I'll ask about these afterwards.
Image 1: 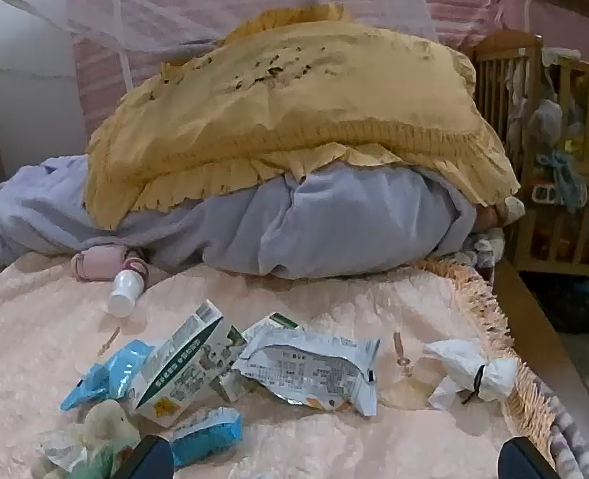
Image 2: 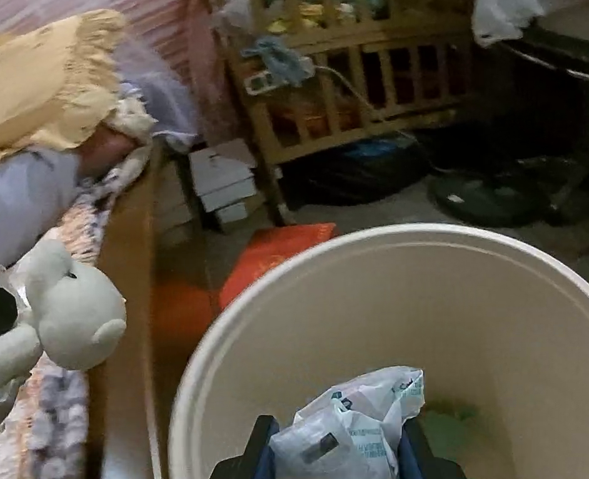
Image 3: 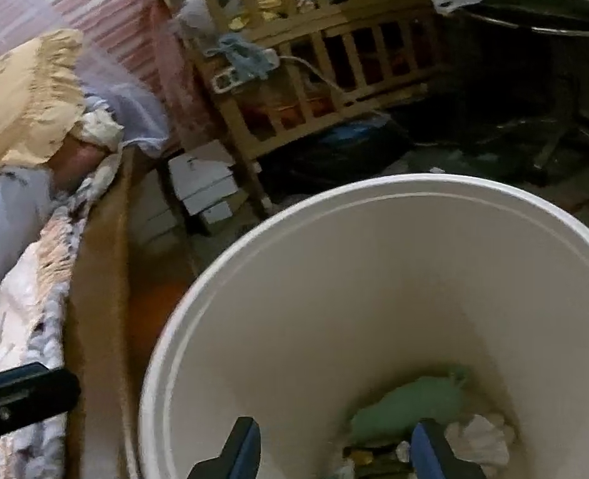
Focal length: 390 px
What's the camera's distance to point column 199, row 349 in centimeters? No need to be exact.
Maybe 23 cm.
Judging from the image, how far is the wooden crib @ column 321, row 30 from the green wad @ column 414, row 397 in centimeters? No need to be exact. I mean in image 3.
roughly 94 cm
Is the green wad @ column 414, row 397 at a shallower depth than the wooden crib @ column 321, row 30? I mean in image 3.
Yes
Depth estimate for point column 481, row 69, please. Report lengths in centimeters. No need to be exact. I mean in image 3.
Somewhere near 105 cm.
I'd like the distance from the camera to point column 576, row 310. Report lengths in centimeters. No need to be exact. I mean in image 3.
About 17 cm from the camera.
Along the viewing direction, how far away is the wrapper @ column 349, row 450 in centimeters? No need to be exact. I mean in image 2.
Looks like 8 cm.
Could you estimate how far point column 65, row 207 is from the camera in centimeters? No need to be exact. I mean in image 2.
About 47 cm from the camera.
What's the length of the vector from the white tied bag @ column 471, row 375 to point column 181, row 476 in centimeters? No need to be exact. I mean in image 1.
Looks like 26 cm.
